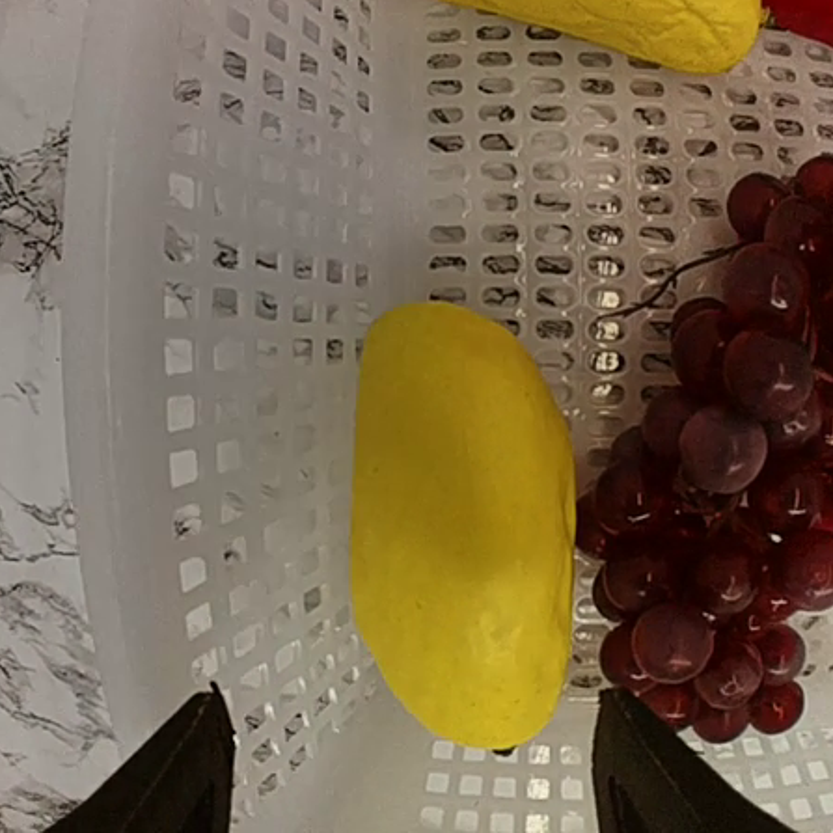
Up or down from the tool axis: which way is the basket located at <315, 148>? up
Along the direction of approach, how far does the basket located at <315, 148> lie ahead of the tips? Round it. 10 centimetres
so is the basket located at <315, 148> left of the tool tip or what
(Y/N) Y
